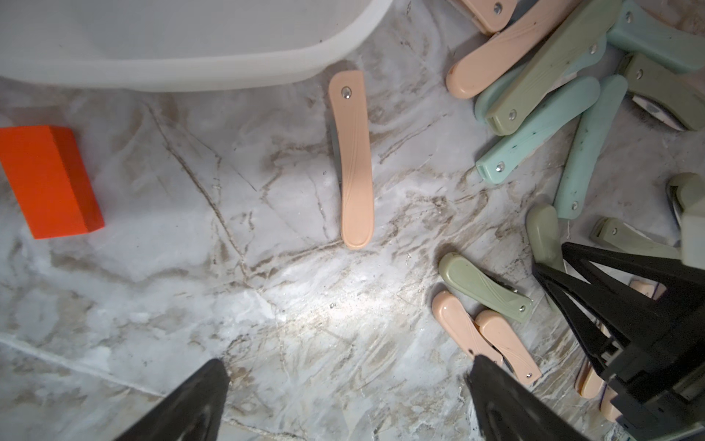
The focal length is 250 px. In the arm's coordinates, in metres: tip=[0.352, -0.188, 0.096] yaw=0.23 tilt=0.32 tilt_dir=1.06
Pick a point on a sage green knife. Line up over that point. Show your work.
Sage green knife: pixel (588, 22)
Where the gripper would land: (322, 277)
Error right in the image ≈ 0.159 m
Error up in the image ≈ 0.149 m
Image right, in the arm's axes = (cos(yaw), sin(yaw)) = (cos(0.23), sin(0.23)) = (0.974, 0.228)
Image up, in the arm's axes = (-sin(yaw), cos(yaw)) = (-0.228, 0.974)
Move = error right × image right + error up × image up = 0.159 × (0.974, 0.228) + 0.149 × (-0.228, 0.974) = (0.121, 0.181) m
Target = tip + move = (0.352, -0.188) + (0.121, 0.181) = (0.473, -0.007) m
Distance to move = √(0.121² + 0.181²) = 0.218 m
Lined up to begin with (within 0.02 m)? 0.218 ≥ 0.02, so no
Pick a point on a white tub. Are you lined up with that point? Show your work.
White tub: pixel (140, 45)
Where the gripper would land: (322, 277)
Error right in the image ≈ -0.087 m
Error up in the image ≈ 0.127 m
Image right, in the arm's axes = (cos(yaw), sin(yaw)) = (cos(0.23), sin(0.23)) = (0.974, 0.228)
Image up, in the arm's axes = (-sin(yaw), cos(yaw)) = (-0.228, 0.974)
Move = error right × image right + error up × image up = -0.087 × (0.974, 0.228) + 0.127 × (-0.228, 0.974) = (-0.114, 0.104) m
Target = tip + move = (0.352, -0.188) + (-0.114, 0.104) = (0.238, -0.084) m
Distance to move = √((-0.114)² + 0.104²) = 0.154 m
Lined up (within 0.02 m)? 0.154 ≥ 0.02, so no
